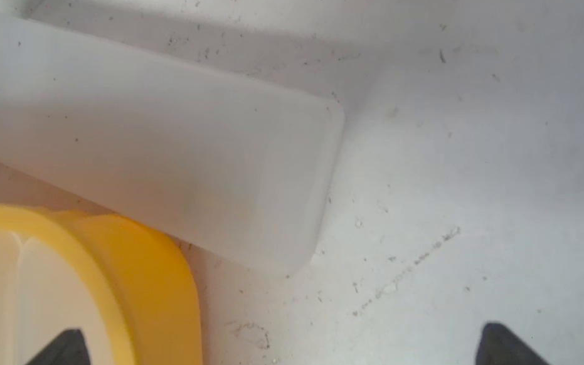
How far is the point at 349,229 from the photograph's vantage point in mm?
185

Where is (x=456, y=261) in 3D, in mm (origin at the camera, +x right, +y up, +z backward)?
(64, -27, -174)

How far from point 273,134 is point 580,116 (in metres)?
0.112

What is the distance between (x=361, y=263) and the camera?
0.605 feet

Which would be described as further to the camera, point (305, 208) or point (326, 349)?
point (326, 349)

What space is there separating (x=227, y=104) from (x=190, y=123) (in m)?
0.018

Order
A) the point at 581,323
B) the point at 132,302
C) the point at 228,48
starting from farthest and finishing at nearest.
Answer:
the point at 228,48 → the point at 581,323 → the point at 132,302

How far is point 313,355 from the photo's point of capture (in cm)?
19.5

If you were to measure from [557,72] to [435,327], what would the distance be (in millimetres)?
102

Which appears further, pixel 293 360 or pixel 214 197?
pixel 293 360

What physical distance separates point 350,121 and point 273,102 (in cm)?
3.7

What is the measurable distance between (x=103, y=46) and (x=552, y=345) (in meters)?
0.212

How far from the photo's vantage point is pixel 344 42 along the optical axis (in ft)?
0.578

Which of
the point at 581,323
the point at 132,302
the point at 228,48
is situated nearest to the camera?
the point at 132,302

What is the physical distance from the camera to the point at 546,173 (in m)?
0.162

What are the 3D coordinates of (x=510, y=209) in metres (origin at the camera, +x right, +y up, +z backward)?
(0.082, -0.008, -0.166)

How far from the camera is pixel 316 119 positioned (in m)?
0.157

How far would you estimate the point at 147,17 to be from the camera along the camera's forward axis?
0.662 ft

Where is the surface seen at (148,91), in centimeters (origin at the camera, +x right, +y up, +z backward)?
(-6.2, 3.7, -17.7)

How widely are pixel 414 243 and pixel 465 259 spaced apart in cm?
1.9

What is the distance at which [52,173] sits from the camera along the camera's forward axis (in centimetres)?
19.5

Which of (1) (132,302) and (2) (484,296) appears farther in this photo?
(2) (484,296)

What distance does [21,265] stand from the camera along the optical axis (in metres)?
0.196
